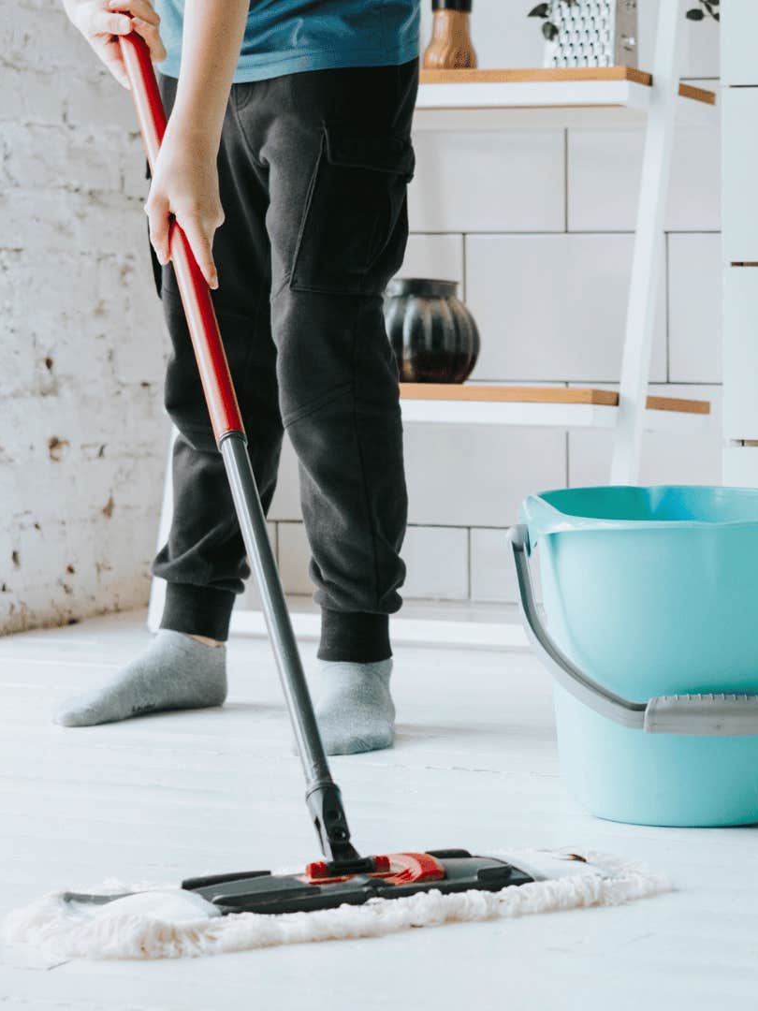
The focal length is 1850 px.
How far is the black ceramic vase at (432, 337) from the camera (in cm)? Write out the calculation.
Opposite edges: (431, 278), (431, 384)
True size ≈ 14.2 cm
Apparent size = 384 - 278 = 106 px
Distance from the camera = focal length · true size / apparent size = 1850 · 14.2 / 106 = 247.8 cm
